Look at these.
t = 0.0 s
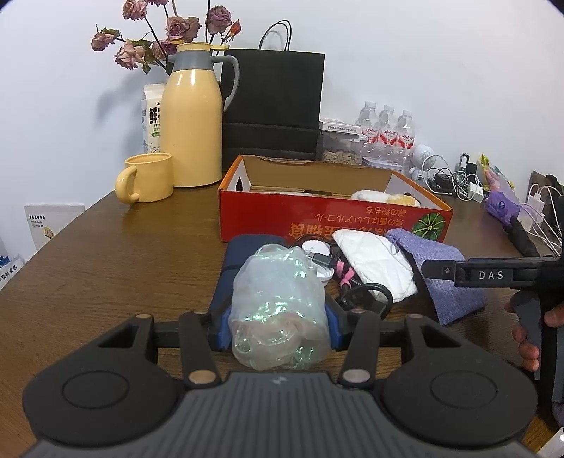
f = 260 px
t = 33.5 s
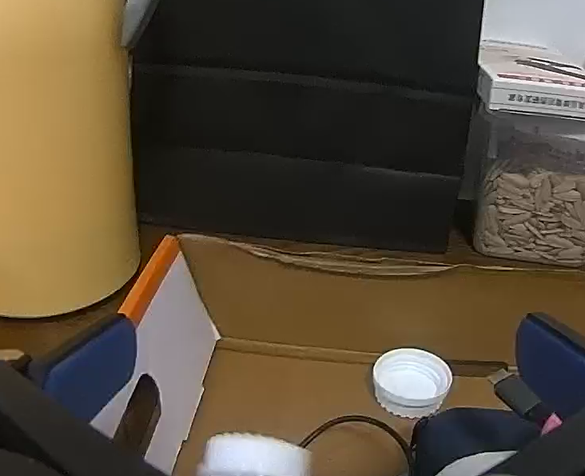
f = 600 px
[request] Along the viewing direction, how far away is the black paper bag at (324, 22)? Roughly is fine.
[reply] The black paper bag at (324, 22) sits about 398mm away.
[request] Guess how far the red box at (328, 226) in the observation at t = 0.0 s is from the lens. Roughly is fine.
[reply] The camera is 326mm from the red box at (328, 226) in the observation at t = 0.0 s.
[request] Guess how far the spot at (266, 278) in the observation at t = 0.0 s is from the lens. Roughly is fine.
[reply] Close to 127mm.
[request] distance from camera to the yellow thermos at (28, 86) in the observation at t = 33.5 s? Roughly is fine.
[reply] 292mm or so.
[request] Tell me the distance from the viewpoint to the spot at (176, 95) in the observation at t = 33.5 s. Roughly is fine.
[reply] Somewhere near 433mm.
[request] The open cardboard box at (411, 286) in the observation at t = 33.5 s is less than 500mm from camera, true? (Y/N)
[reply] Y
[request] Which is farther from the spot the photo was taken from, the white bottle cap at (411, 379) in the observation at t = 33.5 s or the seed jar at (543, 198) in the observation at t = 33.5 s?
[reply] The farther one is the seed jar.
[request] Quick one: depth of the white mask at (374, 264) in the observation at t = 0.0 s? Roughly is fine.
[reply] It's about 265mm away.
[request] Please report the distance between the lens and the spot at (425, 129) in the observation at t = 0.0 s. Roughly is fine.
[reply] About 722mm.
